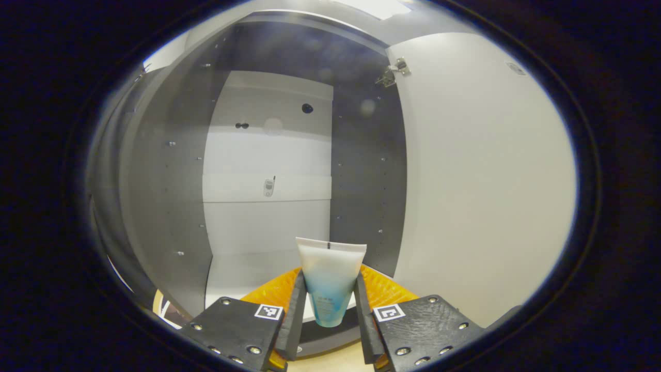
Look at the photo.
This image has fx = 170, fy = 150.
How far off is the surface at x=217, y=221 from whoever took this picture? About 14.1in.
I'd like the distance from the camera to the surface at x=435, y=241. About 8.6in.
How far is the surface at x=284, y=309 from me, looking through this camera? About 2.6in.
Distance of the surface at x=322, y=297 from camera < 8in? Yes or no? Yes.
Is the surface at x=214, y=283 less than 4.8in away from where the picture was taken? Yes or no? No.
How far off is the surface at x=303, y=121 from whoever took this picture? About 19.5in.
